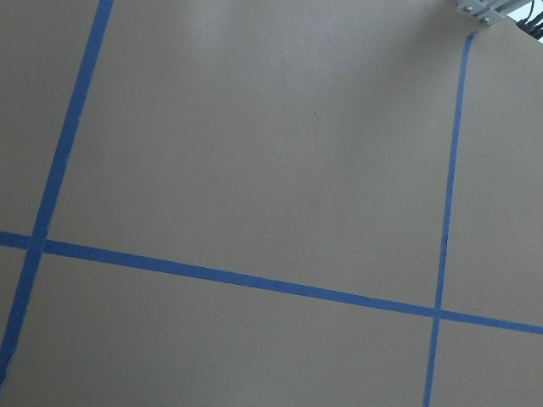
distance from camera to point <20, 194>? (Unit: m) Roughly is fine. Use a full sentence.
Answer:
The camera is separated from point <20, 194> by 0.29 metres.
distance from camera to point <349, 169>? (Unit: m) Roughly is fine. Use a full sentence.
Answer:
The camera is separated from point <349, 169> by 0.41 metres.
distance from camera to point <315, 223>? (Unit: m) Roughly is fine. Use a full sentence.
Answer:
The camera is separated from point <315, 223> by 0.38 metres.
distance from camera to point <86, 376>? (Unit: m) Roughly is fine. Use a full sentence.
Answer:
The camera is separated from point <86, 376> by 0.29 metres.
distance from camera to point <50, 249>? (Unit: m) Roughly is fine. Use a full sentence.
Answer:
The camera is separated from point <50, 249> by 0.29 metres.
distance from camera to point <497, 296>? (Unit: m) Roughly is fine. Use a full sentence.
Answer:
The camera is separated from point <497, 296> by 0.48 metres.
